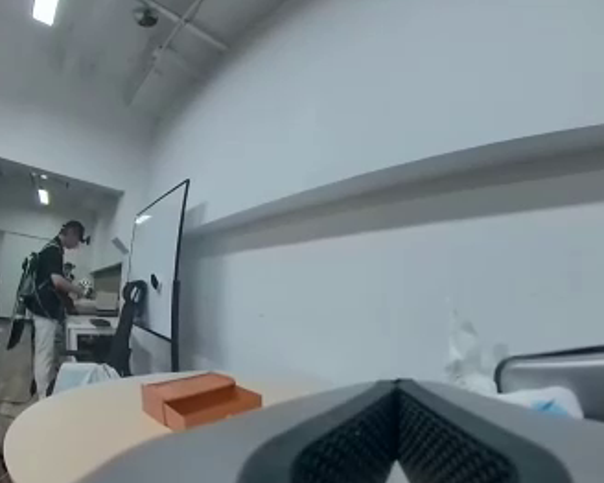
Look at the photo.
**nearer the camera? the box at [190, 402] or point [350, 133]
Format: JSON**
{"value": "box at [190, 402]"}

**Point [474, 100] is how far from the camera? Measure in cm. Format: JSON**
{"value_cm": 64.5}

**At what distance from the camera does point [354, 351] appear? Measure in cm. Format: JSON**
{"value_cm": 99.1}

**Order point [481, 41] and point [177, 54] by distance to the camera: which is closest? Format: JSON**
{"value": "point [481, 41]"}

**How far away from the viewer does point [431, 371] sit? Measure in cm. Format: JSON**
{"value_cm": 75.5}

